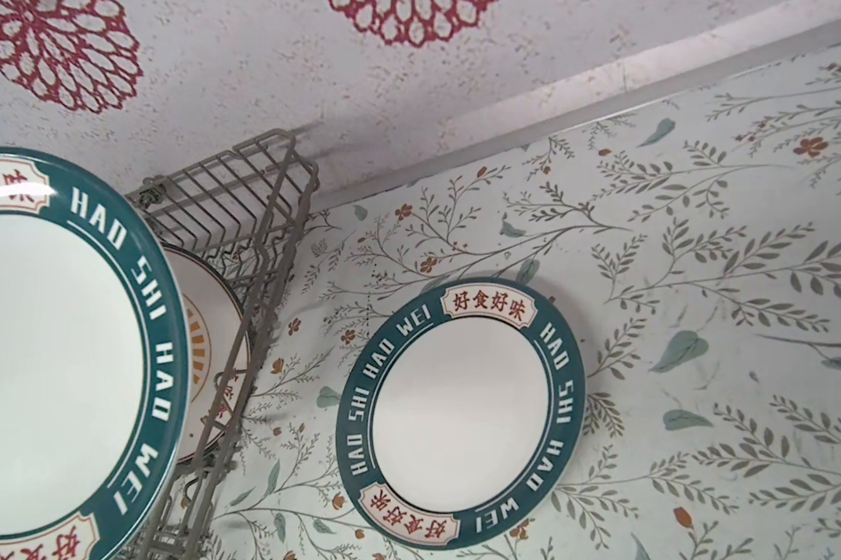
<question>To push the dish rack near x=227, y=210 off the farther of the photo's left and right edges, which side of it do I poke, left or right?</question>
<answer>Left.</answer>
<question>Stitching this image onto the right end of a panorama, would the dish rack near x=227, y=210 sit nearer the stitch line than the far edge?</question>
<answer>Yes.</answer>
